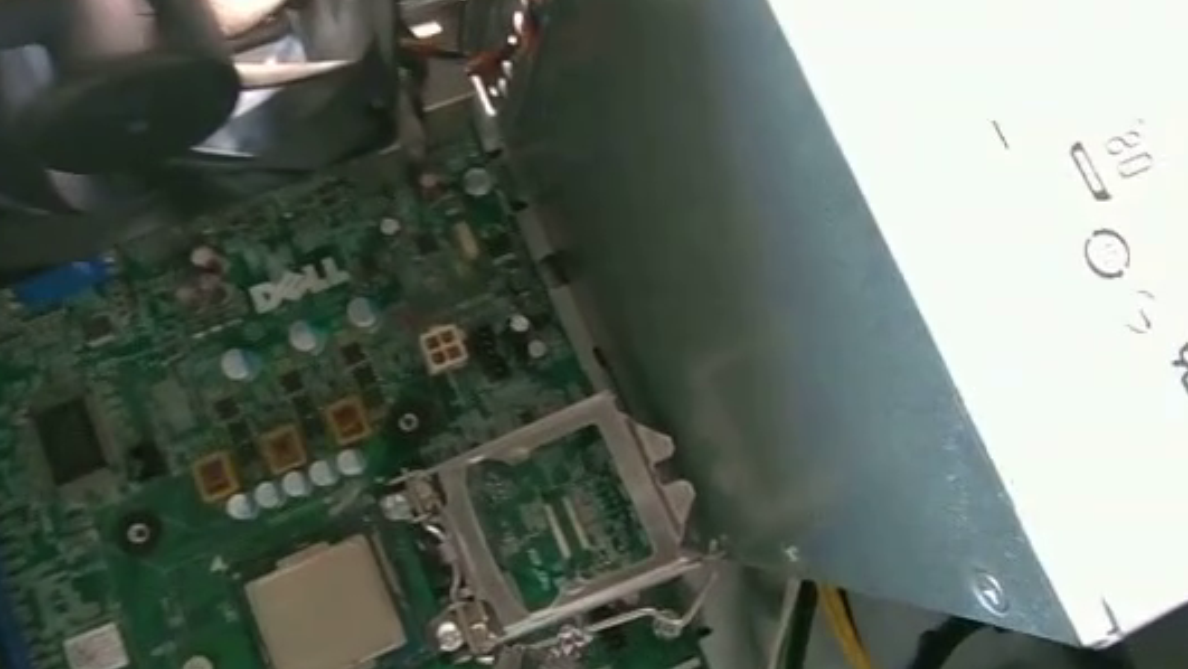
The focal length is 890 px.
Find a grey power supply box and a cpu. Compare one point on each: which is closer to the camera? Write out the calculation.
Grey power supply box: pixel (844, 182), depth ≈ 11.3 cm
Cpu: pixel (323, 614), depth ≈ 22.3 cm
Comparison: 11.3 < 22.3
Closer to the camera: grey power supply box
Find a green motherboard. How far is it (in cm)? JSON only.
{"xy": [108, 453], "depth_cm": 23.0}
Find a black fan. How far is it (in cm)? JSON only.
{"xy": [108, 27], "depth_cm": 13.0}
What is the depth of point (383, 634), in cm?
22.4
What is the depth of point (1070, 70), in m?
0.12
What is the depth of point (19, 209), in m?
0.17
